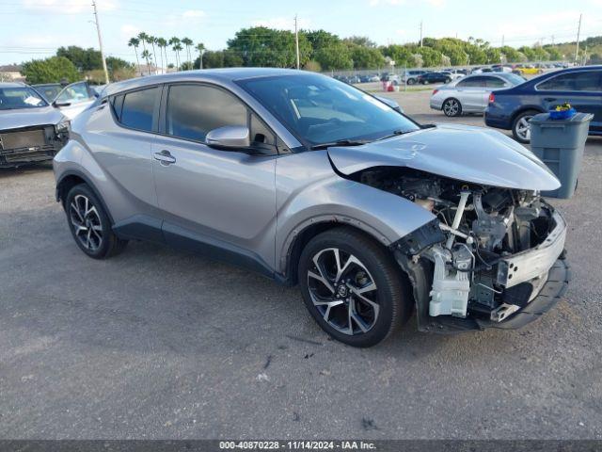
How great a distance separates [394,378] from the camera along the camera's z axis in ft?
10.0

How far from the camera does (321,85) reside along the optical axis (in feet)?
14.2

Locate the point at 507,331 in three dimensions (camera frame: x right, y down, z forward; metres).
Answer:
(1.40, 0.72, 3.48)

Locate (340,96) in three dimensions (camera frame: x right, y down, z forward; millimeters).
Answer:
(324, -1073, 4270)

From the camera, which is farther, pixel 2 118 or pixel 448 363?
pixel 2 118

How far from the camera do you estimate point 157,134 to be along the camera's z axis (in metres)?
4.24

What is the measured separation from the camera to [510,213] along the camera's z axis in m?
3.23

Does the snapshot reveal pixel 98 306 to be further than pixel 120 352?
Yes

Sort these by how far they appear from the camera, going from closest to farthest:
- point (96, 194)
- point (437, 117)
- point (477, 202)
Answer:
1. point (477, 202)
2. point (96, 194)
3. point (437, 117)

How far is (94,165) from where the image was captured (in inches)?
188

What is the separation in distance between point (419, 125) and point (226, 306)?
2171 millimetres

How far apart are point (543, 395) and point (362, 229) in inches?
53.1

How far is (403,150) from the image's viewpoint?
3232mm

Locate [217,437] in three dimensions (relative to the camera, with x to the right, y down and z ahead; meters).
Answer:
(-0.43, 1.08, 2.64)

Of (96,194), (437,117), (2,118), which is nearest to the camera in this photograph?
(96,194)

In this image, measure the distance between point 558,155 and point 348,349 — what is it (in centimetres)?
469

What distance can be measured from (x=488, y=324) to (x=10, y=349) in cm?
319

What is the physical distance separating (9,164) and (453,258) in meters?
8.94

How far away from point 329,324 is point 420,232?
945 millimetres

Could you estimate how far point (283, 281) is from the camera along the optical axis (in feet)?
11.8

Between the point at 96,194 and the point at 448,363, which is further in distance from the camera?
the point at 96,194

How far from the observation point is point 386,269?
3.01m

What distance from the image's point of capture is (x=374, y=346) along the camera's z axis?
3.31 meters
